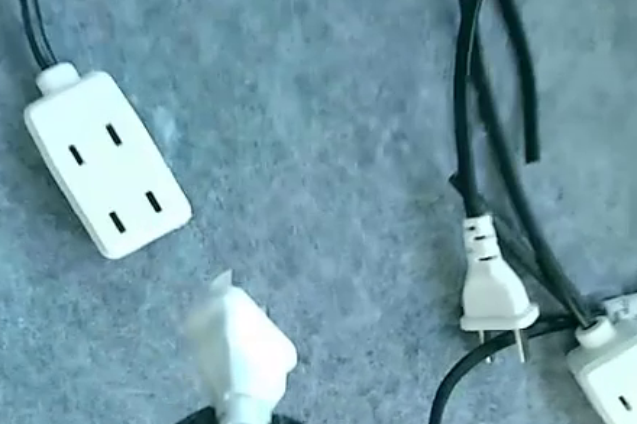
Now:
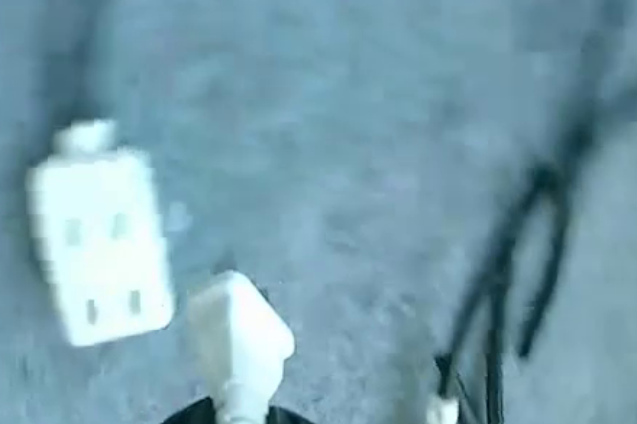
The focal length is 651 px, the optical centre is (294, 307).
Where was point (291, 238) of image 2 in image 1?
[275, 110]
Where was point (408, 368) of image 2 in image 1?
[431, 207]
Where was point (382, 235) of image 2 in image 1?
[357, 80]
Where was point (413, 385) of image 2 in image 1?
[442, 224]
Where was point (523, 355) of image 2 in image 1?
[534, 155]
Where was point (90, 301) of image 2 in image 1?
[112, 213]
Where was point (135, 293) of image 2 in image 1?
[149, 194]
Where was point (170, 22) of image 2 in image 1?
out of view
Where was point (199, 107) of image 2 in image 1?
[149, 15]
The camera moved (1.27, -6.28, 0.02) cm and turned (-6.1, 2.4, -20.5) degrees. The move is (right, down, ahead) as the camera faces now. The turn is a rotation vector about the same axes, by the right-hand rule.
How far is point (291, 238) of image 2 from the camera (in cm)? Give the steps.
In image 1: (275, 110)
Lens distortion: small
With the camera's turn undone = (275, 110) rotated by (6.1, -2.4, 20.5) degrees = (333, 34)
Disparity in y = 34 - 238 = -204 px
Pixels from centre = 34 - 307 = -273 px
Depth = (focal length × move down - pixels from centre × move ahead) / disparity = (651 × (-6.28) - (-273) × 0.02) / (-204) = (-4088.28 - (-5.46)) / (-204) = -4082.82 / (-204) = 20.0 cm
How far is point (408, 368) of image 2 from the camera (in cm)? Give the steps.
In image 1: (431, 207)
Lens distortion: small
With the camera's turn undone = (431, 207) rotated by (6.1, -2.4, 20.5) degrees = (444, 188)
Disparity in y = 188 - 368 = -180 px
Pixels from centre = 188 - 307 = -119 px
Depth = (focal length × move down - pixels from centre × move ahead) / disparity = (651 × (-6.28) - (-119) × 0.02) / (-180) = (-4088.28 - (-2.38)) / (-180) = -4085.9 / (-180) = 22.7 cm
